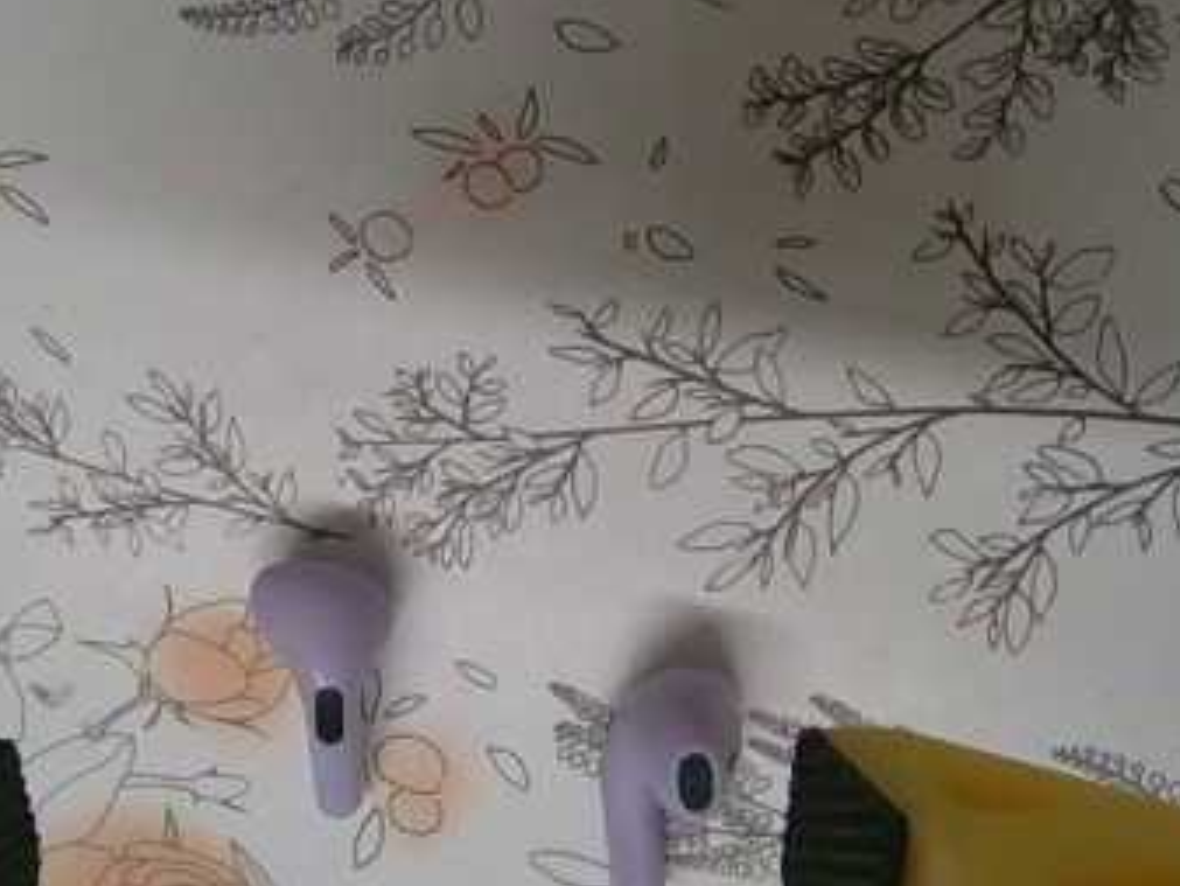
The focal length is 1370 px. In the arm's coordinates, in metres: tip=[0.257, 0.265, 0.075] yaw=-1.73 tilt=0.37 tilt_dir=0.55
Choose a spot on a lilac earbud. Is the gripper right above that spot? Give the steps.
Lilac earbud: at (320, 611)
Where the gripper would land: (541, 504)
Offset right in the picture ≈ -0.024 m
Offset up in the picture ≈ -0.011 m
Picture right, in the arm's axes = (cos(yaw), sin(yaw)) = (cos(-1.73), sin(-1.73)) = (-0.159, -0.987)
Picture up, in the arm's axes = (-sin(yaw), cos(yaw)) = (0.987, -0.159)
Move = offset right · picture right + offset up · picture up = -0.024 · (-0.159, -0.987) + (-0.011) · (0.987, -0.159) = (-0.007, 0.025) m
Target = tip + move = (0.257, 0.265) + (-0.007, 0.025) = (0.250, 0.290) m
Distance to move = √((-0.007)² + 0.025²) = 0.026 m
Lined up (within 0.02 m)? 0.026 ≥ 0.02, so no
